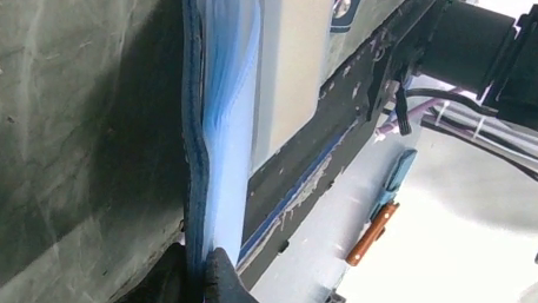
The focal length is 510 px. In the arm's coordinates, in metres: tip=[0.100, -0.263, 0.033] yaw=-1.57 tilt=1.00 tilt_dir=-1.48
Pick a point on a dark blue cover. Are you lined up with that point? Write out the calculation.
Dark blue cover: pixel (198, 168)
Spot straight below the gripper: (116, 208)
Gap right in the image ≈ 0.006 m
Gap up in the image ≈ 0.027 m
Image right, in the arm's axes = (cos(yaw), sin(yaw)) = (cos(-1.57), sin(-1.57)) = (0.001, -1.000)
Image up, in the arm's axes = (-sin(yaw), cos(yaw)) = (1.000, 0.001)
Move = gap right × image right + gap up × image up = 0.006 × (0.001, -1.000) + 0.027 × (1.000, 0.001) = (0.027, -0.006) m
Target = tip + move = (0.100, -0.263) + (0.027, -0.006) = (0.127, -0.269) m
Length of the move = √(0.027² + (-0.006)²) = 0.028 m
Lined up (within 0.02 m)? 0.028 ≥ 0.02, so no
